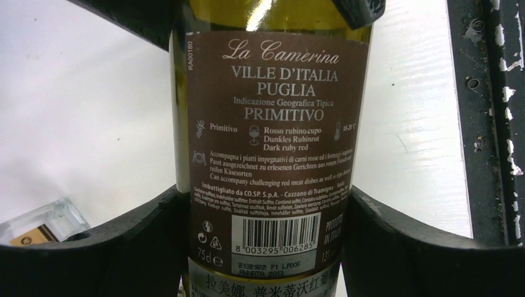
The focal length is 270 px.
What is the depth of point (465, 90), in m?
0.171
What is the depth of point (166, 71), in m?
0.242
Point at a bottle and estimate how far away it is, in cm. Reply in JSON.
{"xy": [269, 55], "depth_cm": 6.9}
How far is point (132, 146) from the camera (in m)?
0.286
